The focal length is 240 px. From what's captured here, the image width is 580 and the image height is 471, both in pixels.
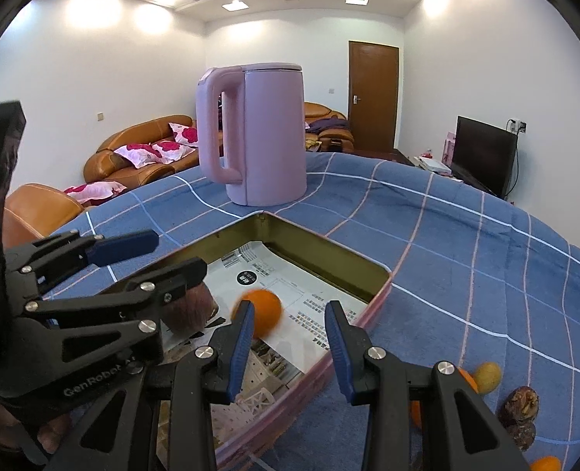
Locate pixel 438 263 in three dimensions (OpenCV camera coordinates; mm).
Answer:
(171, 30, 235)

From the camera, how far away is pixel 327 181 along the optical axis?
1.313 ft

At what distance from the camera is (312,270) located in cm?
22.8

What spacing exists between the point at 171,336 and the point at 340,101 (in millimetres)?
4280

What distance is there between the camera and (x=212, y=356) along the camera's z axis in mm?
69

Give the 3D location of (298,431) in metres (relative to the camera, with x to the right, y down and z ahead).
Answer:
(0.006, 0.117, 0.107)

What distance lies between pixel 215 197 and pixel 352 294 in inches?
11.19

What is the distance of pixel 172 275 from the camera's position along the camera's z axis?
4.57 inches

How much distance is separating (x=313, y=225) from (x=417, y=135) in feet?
11.267

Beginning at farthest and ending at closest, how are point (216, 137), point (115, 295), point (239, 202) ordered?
point (239, 202) > point (216, 137) > point (115, 295)

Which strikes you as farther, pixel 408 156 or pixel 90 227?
pixel 408 156

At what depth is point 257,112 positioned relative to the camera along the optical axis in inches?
11.24

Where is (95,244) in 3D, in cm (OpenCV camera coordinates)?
(-12.4, 0.5, 11.5)

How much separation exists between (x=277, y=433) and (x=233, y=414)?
31 millimetres

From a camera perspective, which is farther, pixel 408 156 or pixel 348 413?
pixel 408 156

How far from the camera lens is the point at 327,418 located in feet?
0.373

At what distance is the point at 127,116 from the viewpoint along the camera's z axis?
214.1 centimetres

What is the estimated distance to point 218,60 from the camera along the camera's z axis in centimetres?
336.4

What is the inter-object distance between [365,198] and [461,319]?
22.7cm

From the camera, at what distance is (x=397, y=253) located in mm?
252

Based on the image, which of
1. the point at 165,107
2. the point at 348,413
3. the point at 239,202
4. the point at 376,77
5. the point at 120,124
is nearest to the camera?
the point at 348,413

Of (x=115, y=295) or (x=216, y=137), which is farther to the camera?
(x=216, y=137)

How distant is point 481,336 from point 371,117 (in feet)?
14.146
